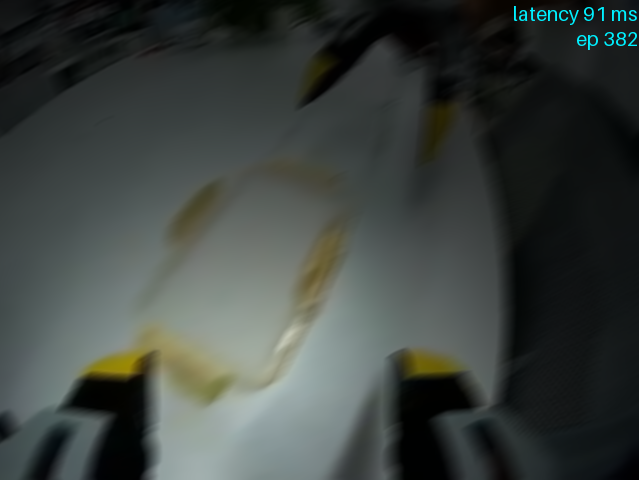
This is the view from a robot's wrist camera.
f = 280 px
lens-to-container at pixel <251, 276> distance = 18.5 centimetres
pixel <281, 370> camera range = 14.7 centimetres
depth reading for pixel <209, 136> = 29.8 centimetres
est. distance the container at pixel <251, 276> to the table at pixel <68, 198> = 26.0 centimetres
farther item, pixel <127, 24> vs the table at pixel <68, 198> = Pixel <127, 24>
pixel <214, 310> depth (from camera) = 16.6 centimetres
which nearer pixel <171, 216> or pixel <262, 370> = Pixel <262, 370>
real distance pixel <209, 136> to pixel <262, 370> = 27.0 centimetres
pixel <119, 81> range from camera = 50.6 centimetres
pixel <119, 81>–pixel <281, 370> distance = 79.6 centimetres
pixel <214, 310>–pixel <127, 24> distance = 384.8 centimetres
